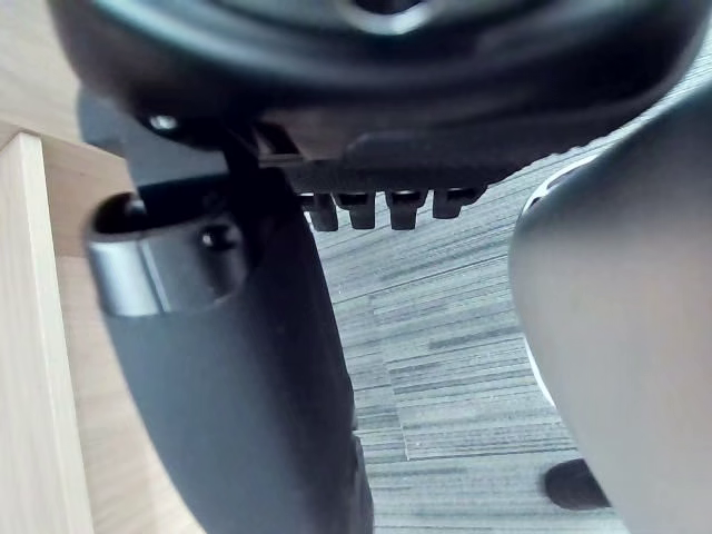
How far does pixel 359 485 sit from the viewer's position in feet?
0.295

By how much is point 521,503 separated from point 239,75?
0.687 meters

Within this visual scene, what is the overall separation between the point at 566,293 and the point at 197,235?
0.472 feet

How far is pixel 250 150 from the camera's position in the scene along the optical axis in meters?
0.058

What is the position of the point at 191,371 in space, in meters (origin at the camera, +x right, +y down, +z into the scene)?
(-0.027, 0.016, 0.053)

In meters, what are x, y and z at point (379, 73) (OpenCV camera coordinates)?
(0.002, -0.025, 0.042)

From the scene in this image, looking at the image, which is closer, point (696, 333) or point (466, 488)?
point (696, 333)

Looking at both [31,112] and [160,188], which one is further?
[31,112]

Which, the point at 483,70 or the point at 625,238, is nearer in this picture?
the point at 483,70

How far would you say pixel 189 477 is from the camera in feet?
0.202

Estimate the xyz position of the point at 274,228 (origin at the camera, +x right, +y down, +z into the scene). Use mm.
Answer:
(-16, -7, 58)

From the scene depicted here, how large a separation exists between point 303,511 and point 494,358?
0.554 m

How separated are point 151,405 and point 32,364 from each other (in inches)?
13.69

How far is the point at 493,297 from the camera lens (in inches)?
22.35

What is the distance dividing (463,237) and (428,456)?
0.394 meters

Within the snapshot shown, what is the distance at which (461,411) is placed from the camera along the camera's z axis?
580 mm

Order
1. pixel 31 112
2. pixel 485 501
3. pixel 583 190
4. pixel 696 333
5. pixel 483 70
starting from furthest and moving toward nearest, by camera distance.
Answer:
pixel 485 501, pixel 31 112, pixel 583 190, pixel 696 333, pixel 483 70

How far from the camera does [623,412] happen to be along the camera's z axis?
5.35 inches

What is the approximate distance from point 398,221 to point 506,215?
19.70 inches

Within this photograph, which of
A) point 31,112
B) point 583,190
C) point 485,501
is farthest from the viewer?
point 485,501

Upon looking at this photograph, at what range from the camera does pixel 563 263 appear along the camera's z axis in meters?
0.139

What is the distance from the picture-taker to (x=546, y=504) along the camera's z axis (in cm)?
52.2

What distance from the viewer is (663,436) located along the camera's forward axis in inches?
5.05
